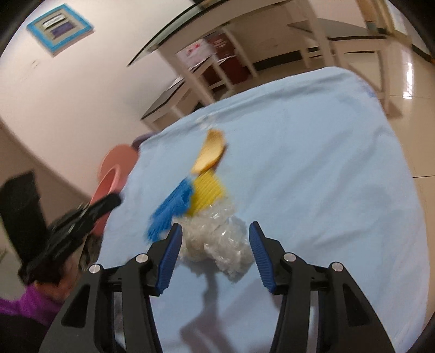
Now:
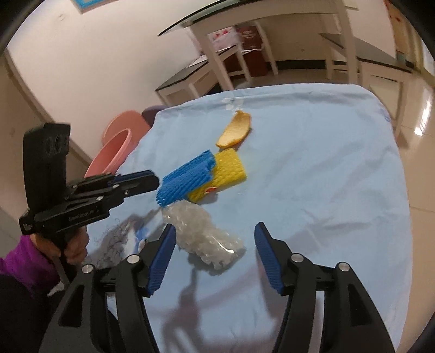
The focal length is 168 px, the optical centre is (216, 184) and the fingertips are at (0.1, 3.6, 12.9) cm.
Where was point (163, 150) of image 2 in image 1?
[149, 184]
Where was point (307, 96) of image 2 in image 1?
[280, 94]
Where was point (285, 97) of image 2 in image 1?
[258, 101]
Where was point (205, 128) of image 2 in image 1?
[182, 154]
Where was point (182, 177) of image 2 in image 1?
[164, 212]
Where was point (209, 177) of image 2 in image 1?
[187, 208]
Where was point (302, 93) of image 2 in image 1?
[274, 92]
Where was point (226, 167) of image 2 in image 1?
[204, 193]
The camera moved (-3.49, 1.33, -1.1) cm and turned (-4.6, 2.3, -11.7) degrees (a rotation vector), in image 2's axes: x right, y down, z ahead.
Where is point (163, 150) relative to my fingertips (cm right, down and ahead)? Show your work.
In image 1: (149, 184)
Lens distortion: too large to triangulate
Depth by eye ≈ 32.0 cm
Right of the camera ≈ -10.5 cm
Down from the camera ≈ -6.8 cm
From the fingertips = (right, down, depth) − fingertips = (-10.5, -6.8, 32.0) − (0.1, 3.6, 12.9) = (-10.6, -10.4, 19.1) cm
Between the fingers? no
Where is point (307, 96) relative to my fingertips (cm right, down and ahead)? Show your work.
In image 1: (280, 94)
Lens distortion: too large to triangulate
Depth by eye ≈ 22.2 cm
Right of the camera ≈ 15.3 cm
Down from the camera ≈ -14.8 cm
From the fingertips = (right, down, depth) − fingertips = (15.3, -14.8, 22.2) − (0.1, 3.6, 12.9) = (15.2, -18.4, 9.3) cm
Between the fingers? no
